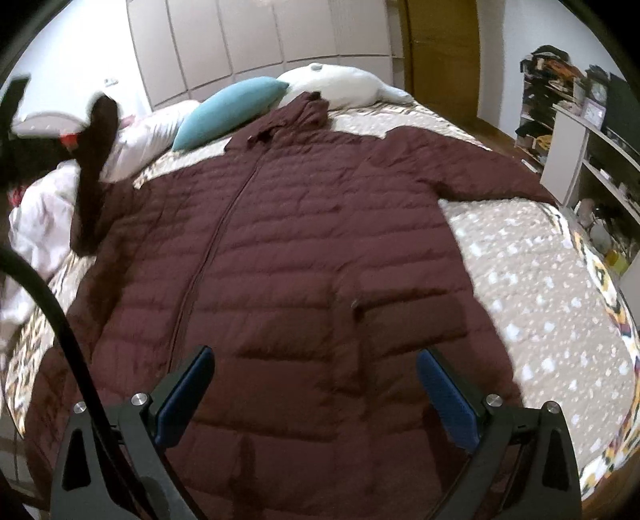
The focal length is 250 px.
[request] Measure pixel (368, 323) to the maroon puffer jacket at (304, 256), straight line. No need to be exact. Write numbers in words.
[reply] Eighty-three millimetres
[request] Please give distance of pixel (273, 283) from pixel (285, 389). No need to be exact. Write numbers in words.
[reply] Eighty-seven millimetres
[request] how far is pixel (198, 253) from pixel (283, 69) in real life
No need to be exact. Write numbers in words.
[reply] One thousand nine hundred seventy-six millimetres
[request] the maroon puffer jacket at (304, 256) further than 100 millimetres from cam
[reply] Yes
